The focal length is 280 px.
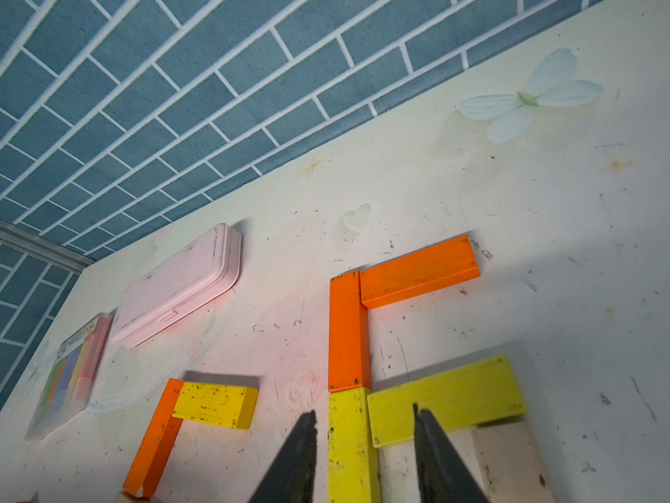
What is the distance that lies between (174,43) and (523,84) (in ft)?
1.277

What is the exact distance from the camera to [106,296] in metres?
0.552

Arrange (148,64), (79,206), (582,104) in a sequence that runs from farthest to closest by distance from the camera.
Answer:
(79,206) → (148,64) → (582,104)

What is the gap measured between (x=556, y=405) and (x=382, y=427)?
0.097 metres

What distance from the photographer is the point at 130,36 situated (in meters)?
0.355

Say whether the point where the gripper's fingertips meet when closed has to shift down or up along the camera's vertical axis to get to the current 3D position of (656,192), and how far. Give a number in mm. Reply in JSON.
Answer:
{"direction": "up", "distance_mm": 88}

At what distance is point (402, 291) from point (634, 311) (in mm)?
132

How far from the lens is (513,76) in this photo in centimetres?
27.6

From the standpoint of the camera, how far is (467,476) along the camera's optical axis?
63mm

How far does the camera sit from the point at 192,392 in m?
0.276

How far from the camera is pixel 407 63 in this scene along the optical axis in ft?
1.147

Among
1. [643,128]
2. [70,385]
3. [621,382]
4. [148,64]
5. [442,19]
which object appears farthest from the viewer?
[70,385]

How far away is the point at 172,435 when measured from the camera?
277 millimetres

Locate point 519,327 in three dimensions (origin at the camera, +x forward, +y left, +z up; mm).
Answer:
(166, -116, -44)

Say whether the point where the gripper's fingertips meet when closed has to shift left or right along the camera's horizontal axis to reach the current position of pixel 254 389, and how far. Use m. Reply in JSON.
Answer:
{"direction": "left", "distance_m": 0.078}

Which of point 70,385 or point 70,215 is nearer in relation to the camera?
point 70,385

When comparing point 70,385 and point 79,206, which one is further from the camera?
point 79,206

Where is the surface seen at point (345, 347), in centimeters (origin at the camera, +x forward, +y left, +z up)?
(21.0, -0.9, -6.8)

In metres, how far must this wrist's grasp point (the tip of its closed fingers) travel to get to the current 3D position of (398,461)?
0.104

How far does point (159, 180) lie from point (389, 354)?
0.508 meters

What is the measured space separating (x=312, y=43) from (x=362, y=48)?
0.197 ft

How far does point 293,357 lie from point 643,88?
342 millimetres

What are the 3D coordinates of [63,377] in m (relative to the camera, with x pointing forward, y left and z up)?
(0.439, 0.392, -0.171)

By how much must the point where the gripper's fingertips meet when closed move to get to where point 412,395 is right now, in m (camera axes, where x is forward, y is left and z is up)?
(0.075, -0.040, -0.029)

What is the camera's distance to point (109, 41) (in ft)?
1.185

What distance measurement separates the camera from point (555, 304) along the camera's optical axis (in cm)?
16.2

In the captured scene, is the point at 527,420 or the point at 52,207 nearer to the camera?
the point at 527,420
